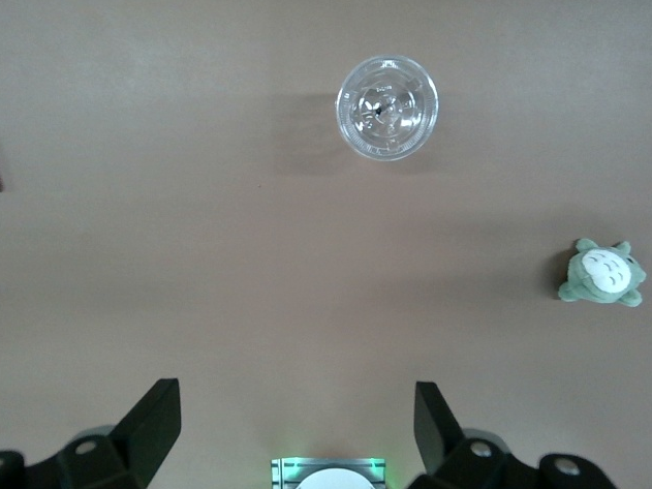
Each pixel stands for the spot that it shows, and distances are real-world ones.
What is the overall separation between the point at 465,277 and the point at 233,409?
0.43 m

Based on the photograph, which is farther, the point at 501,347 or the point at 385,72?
the point at 501,347

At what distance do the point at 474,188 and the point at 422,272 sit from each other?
13.9 centimetres

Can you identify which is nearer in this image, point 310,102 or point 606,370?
point 310,102

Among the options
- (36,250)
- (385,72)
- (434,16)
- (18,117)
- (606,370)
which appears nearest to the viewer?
(385,72)

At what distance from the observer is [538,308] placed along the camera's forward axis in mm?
599

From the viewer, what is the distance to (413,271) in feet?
1.91

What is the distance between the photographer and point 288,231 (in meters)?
0.56

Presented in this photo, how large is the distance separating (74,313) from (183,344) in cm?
16.8

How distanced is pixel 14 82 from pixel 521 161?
66.8cm

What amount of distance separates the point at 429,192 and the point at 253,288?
0.940 feet

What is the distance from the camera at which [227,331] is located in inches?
24.03

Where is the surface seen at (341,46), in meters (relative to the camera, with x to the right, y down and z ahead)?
(0.019, -0.247, 0.496)

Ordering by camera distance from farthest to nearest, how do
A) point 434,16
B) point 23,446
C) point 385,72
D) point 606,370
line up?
point 23,446, point 606,370, point 434,16, point 385,72

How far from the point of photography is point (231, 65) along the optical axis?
50.3cm

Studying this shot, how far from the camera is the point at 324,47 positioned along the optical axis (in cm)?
49.7

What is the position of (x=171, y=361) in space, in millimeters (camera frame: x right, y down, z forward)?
(-243, 183, 625)

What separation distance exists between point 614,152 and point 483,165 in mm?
178

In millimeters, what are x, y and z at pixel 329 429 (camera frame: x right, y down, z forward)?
(5, 309, 663)

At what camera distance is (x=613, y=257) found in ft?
1.72

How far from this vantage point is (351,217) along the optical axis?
1.836 feet

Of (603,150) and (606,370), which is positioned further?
(606,370)

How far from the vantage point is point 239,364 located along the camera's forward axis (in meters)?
0.63
